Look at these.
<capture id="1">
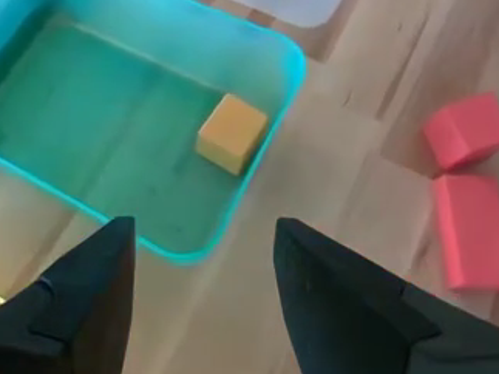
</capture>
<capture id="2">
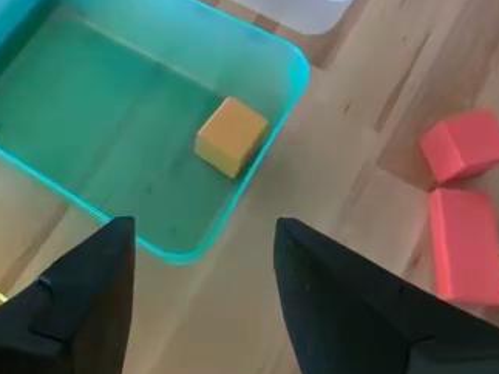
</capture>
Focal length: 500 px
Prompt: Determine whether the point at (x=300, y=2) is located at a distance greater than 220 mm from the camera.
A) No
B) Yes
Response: B

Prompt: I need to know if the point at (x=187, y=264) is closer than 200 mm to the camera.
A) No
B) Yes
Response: A

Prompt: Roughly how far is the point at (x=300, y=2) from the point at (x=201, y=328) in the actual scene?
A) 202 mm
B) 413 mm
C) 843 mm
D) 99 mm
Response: A

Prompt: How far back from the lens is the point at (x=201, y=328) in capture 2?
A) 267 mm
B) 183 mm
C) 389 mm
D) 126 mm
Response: A

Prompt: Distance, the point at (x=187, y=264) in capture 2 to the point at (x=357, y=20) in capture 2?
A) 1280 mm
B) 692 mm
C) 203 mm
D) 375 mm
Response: C

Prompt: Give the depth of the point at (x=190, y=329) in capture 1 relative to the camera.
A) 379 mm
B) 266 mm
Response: B

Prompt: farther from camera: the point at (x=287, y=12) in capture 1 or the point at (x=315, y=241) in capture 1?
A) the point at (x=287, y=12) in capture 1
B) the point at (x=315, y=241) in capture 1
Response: A

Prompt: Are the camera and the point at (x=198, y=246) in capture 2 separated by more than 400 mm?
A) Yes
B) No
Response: B

